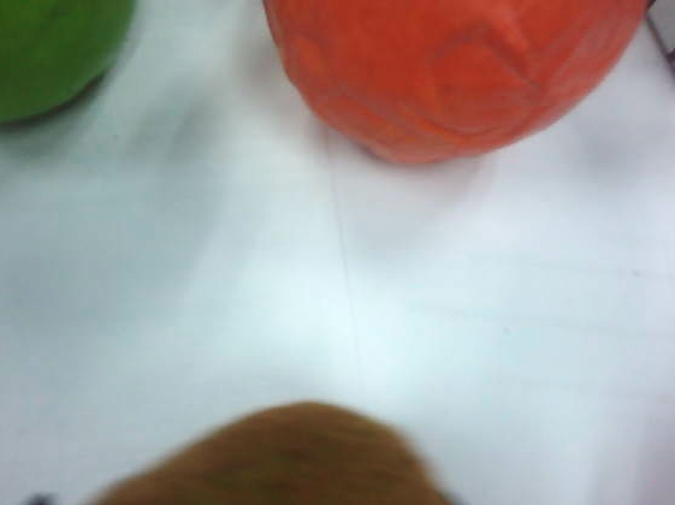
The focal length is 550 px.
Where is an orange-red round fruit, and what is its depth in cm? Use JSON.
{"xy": [446, 72], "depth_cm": 9.5}
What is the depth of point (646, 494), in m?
0.117
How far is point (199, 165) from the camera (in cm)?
14.3
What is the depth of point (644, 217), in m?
0.141
